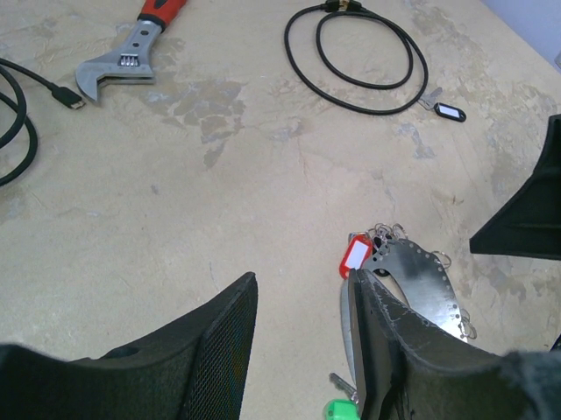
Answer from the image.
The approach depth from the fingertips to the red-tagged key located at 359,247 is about 141 millimeters.
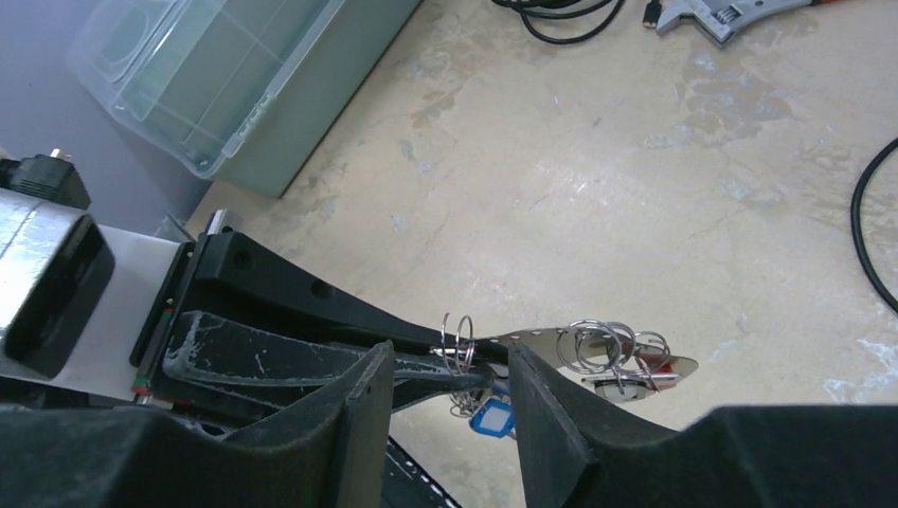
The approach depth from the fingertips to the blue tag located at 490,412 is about 16 millimeters.
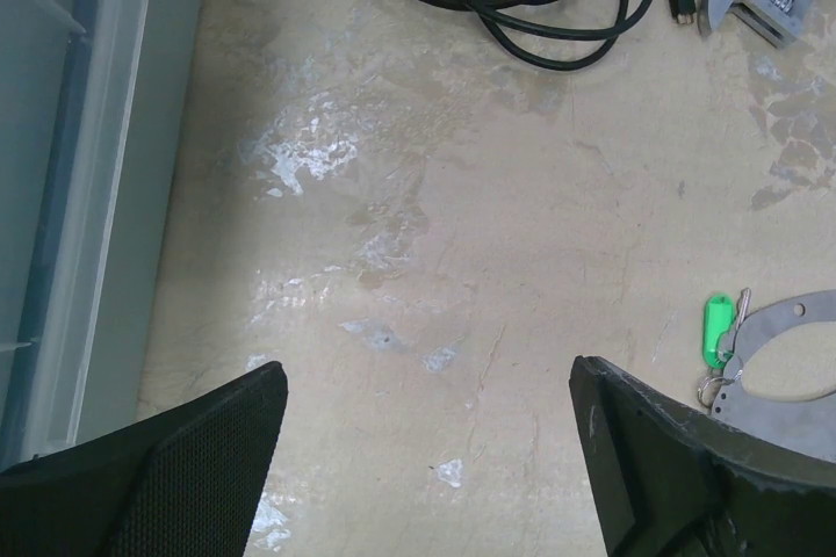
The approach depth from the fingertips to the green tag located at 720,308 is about 125 millimeters.
